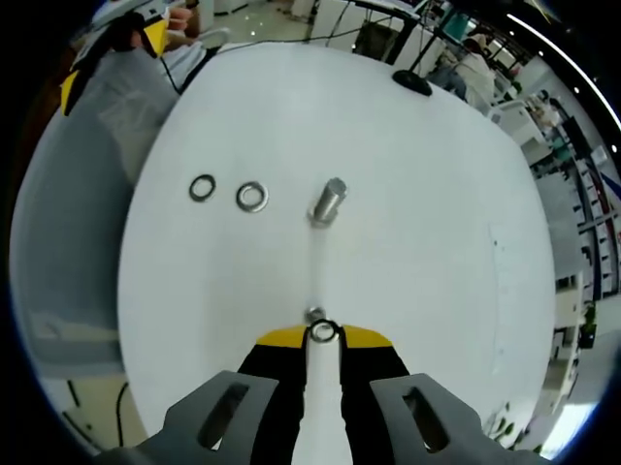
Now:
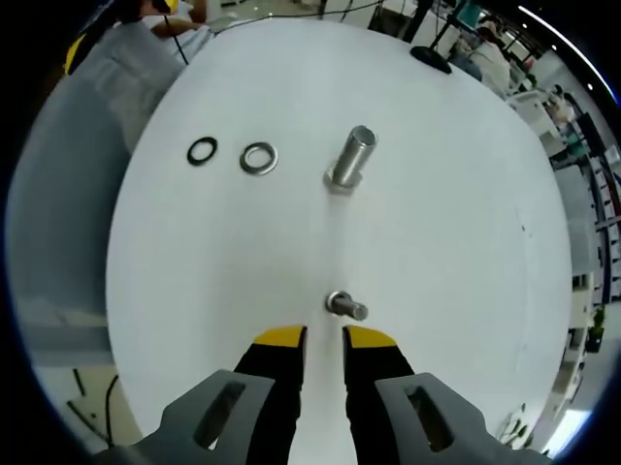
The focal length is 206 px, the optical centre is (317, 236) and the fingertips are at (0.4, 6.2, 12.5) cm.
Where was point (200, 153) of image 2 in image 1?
[201, 190]
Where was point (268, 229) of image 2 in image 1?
[261, 258]
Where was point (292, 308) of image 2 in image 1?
[280, 321]
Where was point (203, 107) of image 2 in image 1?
[199, 141]
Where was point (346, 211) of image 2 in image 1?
[326, 242]
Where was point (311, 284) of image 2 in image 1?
[295, 303]
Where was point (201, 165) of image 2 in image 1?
[202, 201]
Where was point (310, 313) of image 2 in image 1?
[295, 325]
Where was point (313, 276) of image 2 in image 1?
[297, 297]
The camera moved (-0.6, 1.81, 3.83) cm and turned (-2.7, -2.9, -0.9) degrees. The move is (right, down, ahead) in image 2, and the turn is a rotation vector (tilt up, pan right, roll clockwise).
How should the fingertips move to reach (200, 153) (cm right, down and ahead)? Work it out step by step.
In image 1: (201, 190)
Lens distortion: too large to triangulate
Depth ≈ 17.1 cm
Right of the camera ≈ -11.7 cm
Down from the camera ≈ -8.4 cm
From the fingertips = (right, down, depth) − fingertips = (-11.7, -8.4, 17.1) − (0.4, 6.2, 12.5) = (-12.1, -14.6, 4.6) cm
Between the fingers? no
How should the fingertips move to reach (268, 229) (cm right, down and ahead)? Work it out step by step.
In image 1: (261, 258)
Lens distortion: too large to triangulate
Depth ≈ 16.5 cm
Right of the camera = (x − centre x) × depth ÷ focal length = (268 − 317) × 16.5 ÷ 206 = -3.9 cm
Down from the camera = (y − centre y) × depth ÷ focal length = (229 − 236) × 16.5 ÷ 206 = -0.6 cm
From the fingertips = (right, down, depth) − fingertips = (-3.9, -0.6, 16.5) − (0.4, 6.2, 12.5) = (-4.3, -6.8, 4.0) cm
Between the fingers? no
